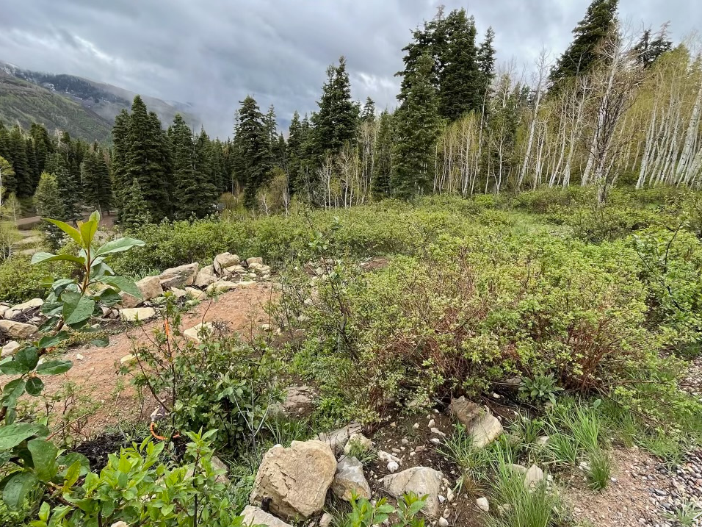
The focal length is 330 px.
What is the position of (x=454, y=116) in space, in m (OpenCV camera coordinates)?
(9.51, -13.47, 30.44)

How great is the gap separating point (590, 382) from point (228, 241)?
8.43 m

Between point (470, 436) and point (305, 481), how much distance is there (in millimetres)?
1184

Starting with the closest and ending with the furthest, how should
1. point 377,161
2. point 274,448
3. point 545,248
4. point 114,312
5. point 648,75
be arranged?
point 274,448, point 545,248, point 114,312, point 648,75, point 377,161

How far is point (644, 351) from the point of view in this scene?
2512 mm

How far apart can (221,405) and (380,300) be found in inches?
64.8

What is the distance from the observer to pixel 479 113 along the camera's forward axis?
2856 centimetres

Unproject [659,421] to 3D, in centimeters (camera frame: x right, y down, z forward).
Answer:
(220, 112, 241)

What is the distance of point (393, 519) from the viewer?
6.53ft

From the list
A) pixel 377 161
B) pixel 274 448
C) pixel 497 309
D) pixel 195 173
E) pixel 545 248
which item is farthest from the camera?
pixel 377 161

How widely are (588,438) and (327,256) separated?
128 inches

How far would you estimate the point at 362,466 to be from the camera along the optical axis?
2330mm

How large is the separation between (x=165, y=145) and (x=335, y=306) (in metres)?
33.9

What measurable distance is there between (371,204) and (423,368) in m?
18.7

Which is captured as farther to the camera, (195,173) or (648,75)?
(195,173)

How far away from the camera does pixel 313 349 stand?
3504mm

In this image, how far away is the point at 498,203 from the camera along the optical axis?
21.0 meters

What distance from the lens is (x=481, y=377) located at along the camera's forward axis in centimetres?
269

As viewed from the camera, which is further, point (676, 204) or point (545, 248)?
point (676, 204)

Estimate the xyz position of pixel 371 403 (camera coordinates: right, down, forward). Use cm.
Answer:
(16, 111, 267)

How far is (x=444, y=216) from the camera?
10.3 meters

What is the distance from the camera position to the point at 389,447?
2.54 m

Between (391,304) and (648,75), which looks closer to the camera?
(391,304)
